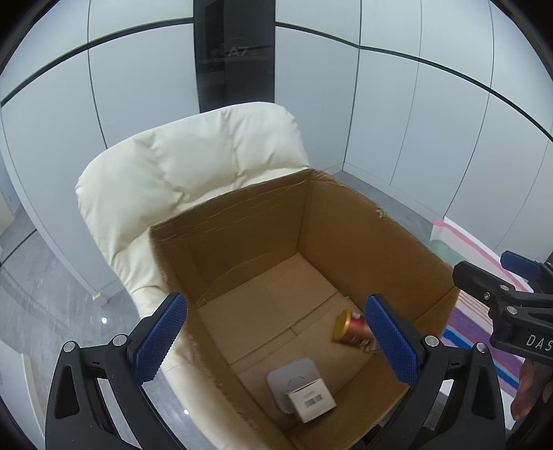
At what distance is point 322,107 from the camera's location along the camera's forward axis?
1.08 meters

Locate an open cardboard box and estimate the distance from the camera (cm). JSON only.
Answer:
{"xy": [373, 235], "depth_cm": 29.1}

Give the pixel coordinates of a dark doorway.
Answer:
[235, 52]

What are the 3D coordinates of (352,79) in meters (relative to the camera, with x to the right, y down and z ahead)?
(0.519, -1.031, 1.079)

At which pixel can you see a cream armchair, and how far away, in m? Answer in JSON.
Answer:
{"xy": [194, 166], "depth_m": 0.379}

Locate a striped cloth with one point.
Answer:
(474, 311)

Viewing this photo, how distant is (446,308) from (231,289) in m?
0.37

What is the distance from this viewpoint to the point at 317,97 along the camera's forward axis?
1007 millimetres

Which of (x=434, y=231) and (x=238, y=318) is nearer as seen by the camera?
(x=238, y=318)

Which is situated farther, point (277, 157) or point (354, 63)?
point (354, 63)

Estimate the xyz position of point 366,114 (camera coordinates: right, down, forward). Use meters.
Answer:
(0.638, -0.828, 1.208)

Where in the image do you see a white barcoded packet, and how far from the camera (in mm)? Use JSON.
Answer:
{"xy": [311, 397], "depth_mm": 213}

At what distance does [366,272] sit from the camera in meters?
0.33

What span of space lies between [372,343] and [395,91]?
1389mm

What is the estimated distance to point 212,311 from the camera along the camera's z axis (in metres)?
0.37

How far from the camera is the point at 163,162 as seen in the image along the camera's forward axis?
1.125 ft

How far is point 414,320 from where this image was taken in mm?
267

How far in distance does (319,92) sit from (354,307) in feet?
3.71

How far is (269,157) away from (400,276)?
1.163 feet

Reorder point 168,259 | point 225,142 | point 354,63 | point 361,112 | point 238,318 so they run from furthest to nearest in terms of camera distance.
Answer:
1. point 361,112
2. point 354,63
3. point 225,142
4. point 238,318
5. point 168,259

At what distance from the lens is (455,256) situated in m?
0.42

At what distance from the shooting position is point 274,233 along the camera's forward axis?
0.39m
